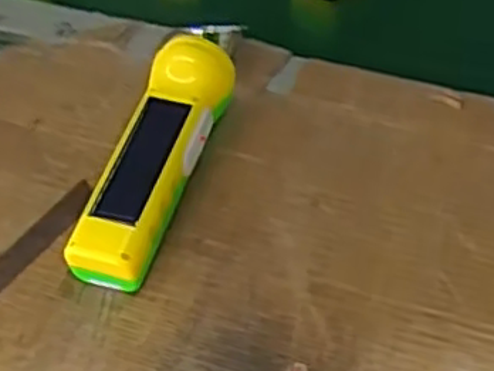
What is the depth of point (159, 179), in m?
0.461
